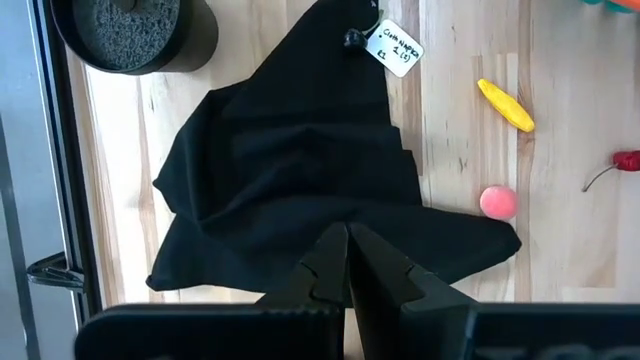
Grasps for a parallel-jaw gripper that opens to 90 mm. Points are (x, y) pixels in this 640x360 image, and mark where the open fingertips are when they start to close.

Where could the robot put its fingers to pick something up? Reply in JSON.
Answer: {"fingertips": [[487, 120], [519, 91]]}

